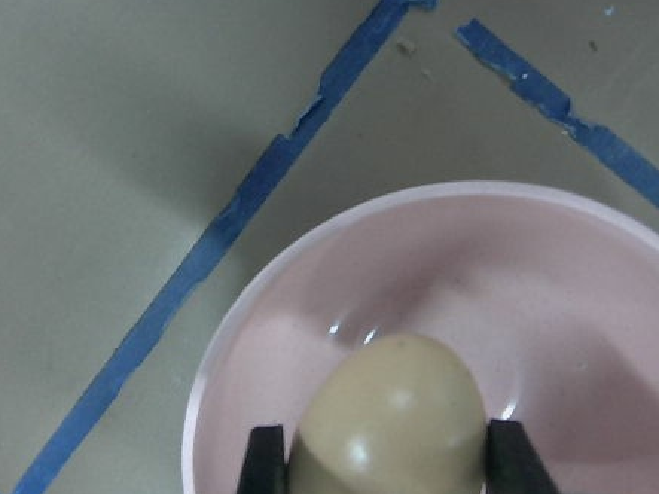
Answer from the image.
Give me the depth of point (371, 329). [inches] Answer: roughly 9.2 inches
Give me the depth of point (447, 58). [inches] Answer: roughly 8.8 inches
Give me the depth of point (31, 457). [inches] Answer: roughly 10.1 inches
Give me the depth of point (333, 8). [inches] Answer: roughly 8.7 inches
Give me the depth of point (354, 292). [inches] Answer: roughly 9.1 inches
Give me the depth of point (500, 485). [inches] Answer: roughly 5.6 inches
